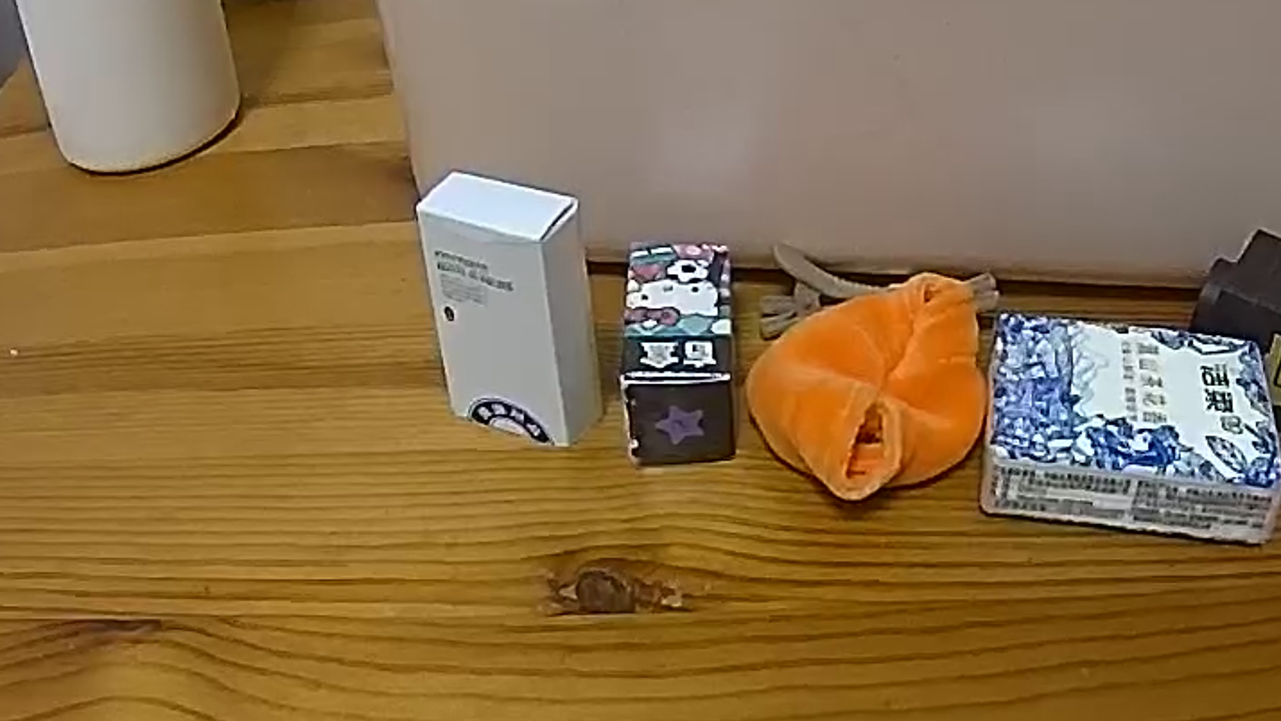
Input: If the robot kept only the left half of the image, would the orange cloth located at 869,391 still be visible?
[A] no
[B] yes
Output: A
Input: Moving the orange cloth located at 869,391 away from the photo's centre by pushing: which side is the pusher on, right or left?
[A] left
[B] right
Output: A
